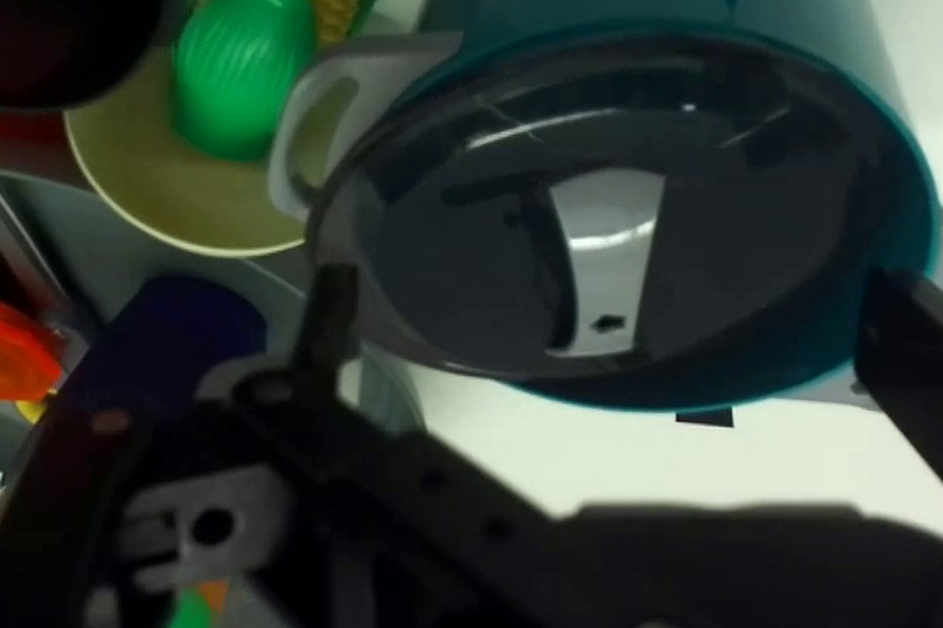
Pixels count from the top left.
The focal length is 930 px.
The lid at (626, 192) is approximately 11 cm in width.
